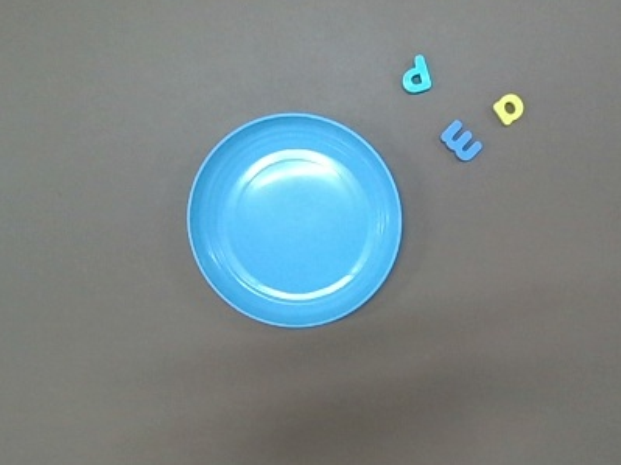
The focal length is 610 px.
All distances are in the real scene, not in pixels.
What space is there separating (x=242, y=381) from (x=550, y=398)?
0.316 metres

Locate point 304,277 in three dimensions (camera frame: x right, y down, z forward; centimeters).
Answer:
(-0.5, 4.4, 58.6)

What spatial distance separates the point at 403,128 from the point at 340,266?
0.145 metres

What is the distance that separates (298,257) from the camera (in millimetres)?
585

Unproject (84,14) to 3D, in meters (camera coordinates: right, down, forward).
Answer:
(-0.203, -0.196, 0.585)

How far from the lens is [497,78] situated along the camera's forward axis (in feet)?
1.864

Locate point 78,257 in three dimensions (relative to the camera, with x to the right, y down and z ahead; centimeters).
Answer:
(-22.2, 2.6, 60.3)

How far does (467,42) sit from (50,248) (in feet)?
1.449

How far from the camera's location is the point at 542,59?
0.565 m

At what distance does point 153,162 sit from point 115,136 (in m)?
0.041

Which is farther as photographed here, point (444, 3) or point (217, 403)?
point (217, 403)

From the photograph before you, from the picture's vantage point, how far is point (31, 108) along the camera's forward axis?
1.951 feet

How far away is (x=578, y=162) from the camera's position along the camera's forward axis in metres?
0.570

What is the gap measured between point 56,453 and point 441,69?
1.771ft

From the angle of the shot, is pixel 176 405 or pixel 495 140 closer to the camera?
pixel 495 140

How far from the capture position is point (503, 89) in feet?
1.865

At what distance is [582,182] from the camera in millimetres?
571

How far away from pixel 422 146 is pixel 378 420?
277 mm

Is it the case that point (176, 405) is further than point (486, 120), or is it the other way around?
point (176, 405)

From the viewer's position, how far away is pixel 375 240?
0.575 metres

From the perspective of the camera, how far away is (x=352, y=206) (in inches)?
22.76
